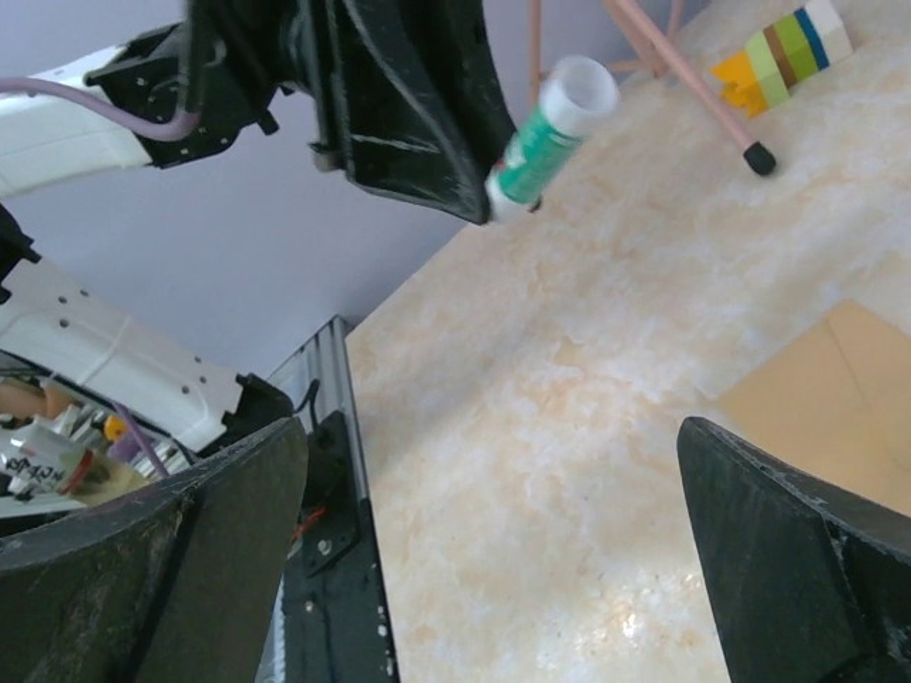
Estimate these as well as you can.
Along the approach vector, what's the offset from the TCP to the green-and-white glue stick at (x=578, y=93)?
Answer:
9.1 cm
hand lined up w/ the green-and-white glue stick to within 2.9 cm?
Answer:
no
